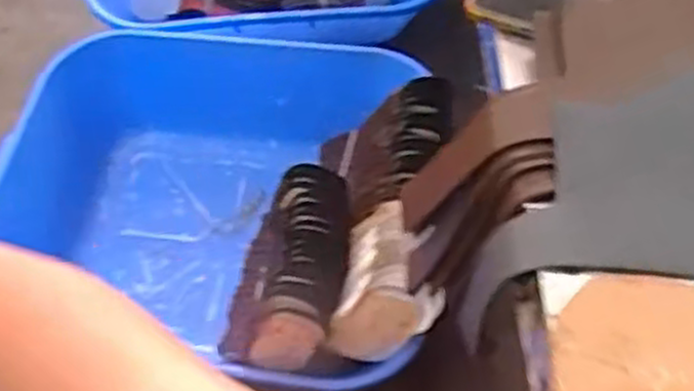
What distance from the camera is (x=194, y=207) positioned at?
4.076 feet

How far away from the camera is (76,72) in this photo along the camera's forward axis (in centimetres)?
124.1

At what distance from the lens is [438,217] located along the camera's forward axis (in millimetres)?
473

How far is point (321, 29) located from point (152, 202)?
38.2cm

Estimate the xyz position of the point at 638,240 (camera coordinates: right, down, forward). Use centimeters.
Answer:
(13.3, 2.0, 38.9)

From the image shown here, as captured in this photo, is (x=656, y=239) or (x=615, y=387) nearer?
(x=615, y=387)

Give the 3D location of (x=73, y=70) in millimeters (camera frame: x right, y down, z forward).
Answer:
(-431, -197, 1241)

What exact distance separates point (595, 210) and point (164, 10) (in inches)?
46.29

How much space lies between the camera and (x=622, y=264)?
387 mm

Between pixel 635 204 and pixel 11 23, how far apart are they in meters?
1.37

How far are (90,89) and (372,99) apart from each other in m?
0.45

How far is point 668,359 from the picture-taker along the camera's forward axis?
1.181 feet

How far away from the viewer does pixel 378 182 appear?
1013 mm

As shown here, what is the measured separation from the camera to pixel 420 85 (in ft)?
3.53

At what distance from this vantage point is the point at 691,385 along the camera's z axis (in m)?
0.35

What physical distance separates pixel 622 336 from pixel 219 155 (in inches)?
38.92

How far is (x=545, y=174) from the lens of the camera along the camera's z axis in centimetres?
41.0

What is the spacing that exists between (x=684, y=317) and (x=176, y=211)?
965 millimetres

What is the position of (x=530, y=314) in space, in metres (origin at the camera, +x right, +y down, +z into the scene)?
(0.085, 0.055, 0.396)
